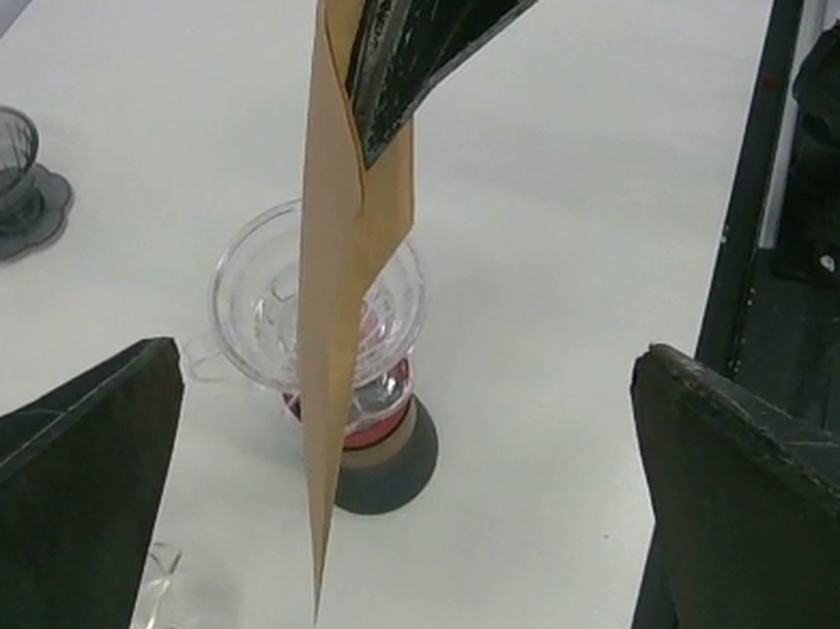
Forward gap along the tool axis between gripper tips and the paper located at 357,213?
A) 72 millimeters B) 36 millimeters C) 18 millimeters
C
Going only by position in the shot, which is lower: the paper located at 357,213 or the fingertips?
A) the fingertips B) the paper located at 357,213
A
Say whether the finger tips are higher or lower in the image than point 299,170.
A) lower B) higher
A
